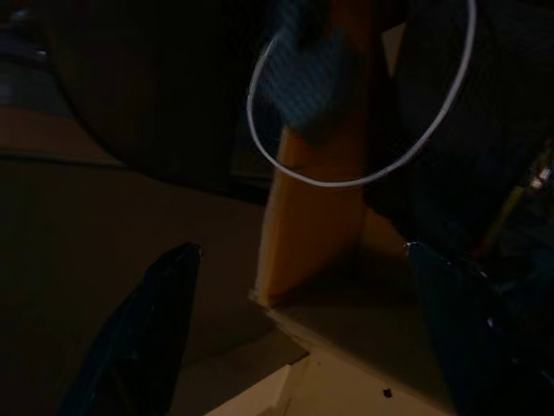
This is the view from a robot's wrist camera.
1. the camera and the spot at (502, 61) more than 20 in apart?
no
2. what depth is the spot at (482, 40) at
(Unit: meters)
0.25 m from the camera.
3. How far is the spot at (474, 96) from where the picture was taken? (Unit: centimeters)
Roughly 27 cm from the viewpoint.
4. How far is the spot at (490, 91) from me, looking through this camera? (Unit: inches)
Close to 10 in.
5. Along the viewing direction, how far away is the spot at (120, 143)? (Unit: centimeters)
Its depth is about 34 cm.
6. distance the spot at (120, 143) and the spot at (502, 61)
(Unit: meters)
Roughly 0.32 m.
